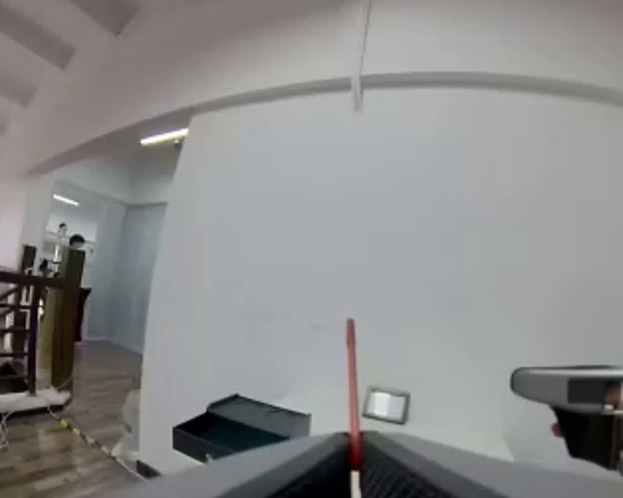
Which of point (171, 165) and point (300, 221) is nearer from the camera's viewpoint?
point (300, 221)

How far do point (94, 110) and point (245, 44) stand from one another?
162.3 centimetres

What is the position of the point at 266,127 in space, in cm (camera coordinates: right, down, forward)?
(-22.2, -59.5, 144.8)

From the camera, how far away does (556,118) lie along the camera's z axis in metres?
0.934

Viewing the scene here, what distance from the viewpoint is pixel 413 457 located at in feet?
0.252

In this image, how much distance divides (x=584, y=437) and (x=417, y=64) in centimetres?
140.0

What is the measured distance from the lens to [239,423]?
2.134 feet

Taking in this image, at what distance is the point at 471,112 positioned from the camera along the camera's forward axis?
1.073 m

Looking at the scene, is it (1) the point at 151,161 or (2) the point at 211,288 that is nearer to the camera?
(2) the point at 211,288

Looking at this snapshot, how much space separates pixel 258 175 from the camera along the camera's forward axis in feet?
4.565

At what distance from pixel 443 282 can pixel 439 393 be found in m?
0.389

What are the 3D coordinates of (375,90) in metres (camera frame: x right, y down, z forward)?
(0.274, -0.717, 1.264)

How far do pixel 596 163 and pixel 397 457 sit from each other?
134.5cm

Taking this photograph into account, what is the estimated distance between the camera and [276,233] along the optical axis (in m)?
1.280

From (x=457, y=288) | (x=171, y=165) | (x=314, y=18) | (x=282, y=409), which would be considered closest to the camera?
(x=282, y=409)

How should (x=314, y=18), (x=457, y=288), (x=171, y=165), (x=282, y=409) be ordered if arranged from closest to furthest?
1. (x=282, y=409)
2. (x=457, y=288)
3. (x=314, y=18)
4. (x=171, y=165)

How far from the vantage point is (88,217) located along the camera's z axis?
4.397m

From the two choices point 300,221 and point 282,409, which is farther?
point 300,221

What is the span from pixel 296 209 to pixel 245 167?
38.3 cm

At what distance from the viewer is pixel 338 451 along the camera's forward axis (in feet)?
0.285

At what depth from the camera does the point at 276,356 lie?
1.154m

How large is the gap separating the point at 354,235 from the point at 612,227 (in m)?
0.968

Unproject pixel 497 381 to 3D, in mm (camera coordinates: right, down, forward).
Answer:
(614, 433, 817)
